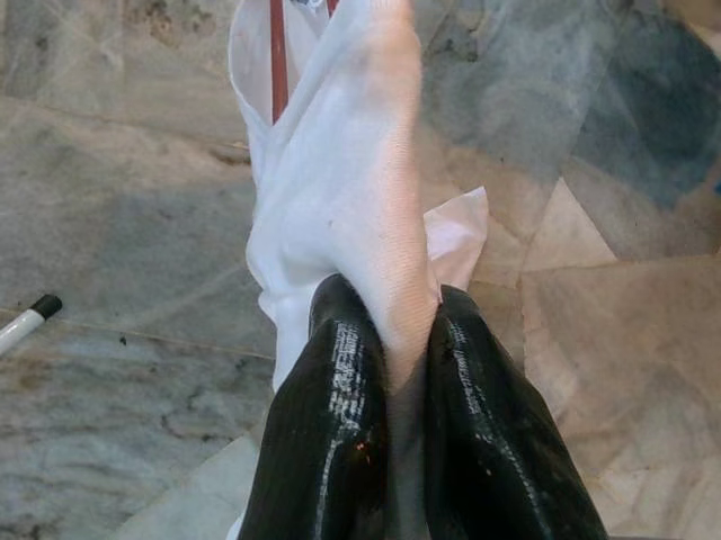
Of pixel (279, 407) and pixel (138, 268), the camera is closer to pixel (279, 407).
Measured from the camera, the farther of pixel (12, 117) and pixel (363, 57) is pixel (12, 117).
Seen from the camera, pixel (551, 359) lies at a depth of 708 mm.
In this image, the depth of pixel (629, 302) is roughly 757 mm.
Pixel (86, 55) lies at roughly 720 mm from the camera.
